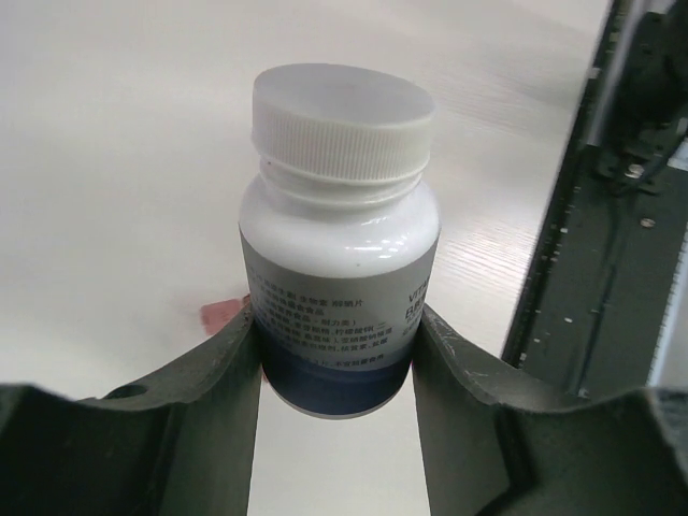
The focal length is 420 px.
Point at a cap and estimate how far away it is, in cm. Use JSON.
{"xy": [347, 124], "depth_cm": 7.9}
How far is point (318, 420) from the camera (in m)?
0.41
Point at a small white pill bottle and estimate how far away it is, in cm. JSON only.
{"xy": [340, 215], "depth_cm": 9.1}
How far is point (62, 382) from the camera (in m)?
0.42
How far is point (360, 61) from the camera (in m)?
0.46
